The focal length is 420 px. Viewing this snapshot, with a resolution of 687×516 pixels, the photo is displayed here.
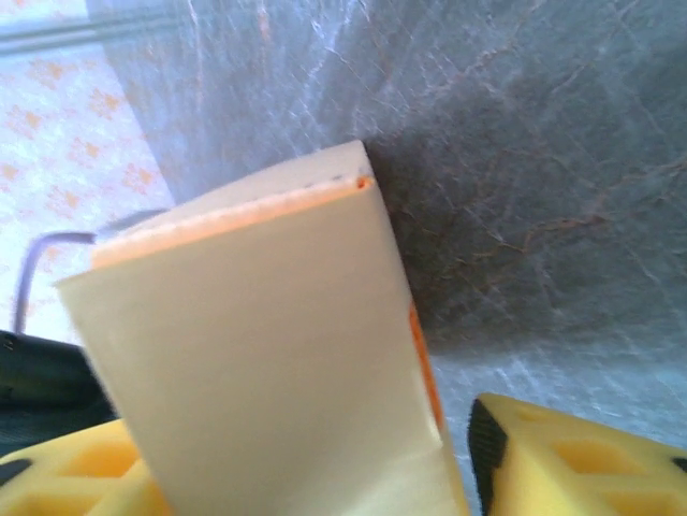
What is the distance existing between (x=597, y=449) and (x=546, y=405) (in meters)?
0.102

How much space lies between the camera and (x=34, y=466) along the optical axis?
6.2 centimetres

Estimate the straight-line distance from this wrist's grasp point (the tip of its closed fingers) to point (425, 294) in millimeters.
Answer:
114

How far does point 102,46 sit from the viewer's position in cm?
68.6

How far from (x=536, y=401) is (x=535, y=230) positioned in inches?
2.95

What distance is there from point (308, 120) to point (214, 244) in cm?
18.6

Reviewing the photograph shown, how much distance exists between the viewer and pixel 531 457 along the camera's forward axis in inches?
2.52

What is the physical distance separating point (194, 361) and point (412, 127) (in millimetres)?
131

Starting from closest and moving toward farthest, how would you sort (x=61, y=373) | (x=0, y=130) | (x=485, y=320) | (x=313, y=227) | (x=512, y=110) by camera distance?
(x=313, y=227)
(x=512, y=110)
(x=485, y=320)
(x=61, y=373)
(x=0, y=130)

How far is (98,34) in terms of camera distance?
2.227 feet

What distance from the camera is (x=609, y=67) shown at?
9.8 cm

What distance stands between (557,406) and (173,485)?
14.5cm

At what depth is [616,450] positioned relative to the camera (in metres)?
0.067

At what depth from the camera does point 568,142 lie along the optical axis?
113mm

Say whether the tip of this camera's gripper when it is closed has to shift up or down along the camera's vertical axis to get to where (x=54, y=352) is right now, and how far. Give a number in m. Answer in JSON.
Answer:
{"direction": "down", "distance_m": 0.020}

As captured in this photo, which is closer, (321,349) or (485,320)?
(321,349)

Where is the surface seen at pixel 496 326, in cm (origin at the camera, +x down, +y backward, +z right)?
(2.9, -16.8, 6.0)

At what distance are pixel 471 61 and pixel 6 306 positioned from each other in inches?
30.75

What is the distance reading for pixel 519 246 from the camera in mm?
142

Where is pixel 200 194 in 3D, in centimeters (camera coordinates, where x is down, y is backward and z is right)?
(-7.5, -51.8, -18.3)

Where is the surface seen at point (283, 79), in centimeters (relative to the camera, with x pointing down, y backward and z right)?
(-9.6, -22.8, -3.5)

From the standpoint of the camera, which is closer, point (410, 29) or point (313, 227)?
point (313, 227)

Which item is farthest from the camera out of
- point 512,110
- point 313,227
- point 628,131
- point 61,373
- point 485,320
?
point 61,373

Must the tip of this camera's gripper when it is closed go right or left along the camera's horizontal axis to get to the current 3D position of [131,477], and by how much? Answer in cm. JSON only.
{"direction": "left", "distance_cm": 3.1}

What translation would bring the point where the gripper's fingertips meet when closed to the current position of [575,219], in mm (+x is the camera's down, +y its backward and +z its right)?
(-45, -27, 66)

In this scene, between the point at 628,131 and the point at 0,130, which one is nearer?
the point at 628,131

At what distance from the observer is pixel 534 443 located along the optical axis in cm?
6.8
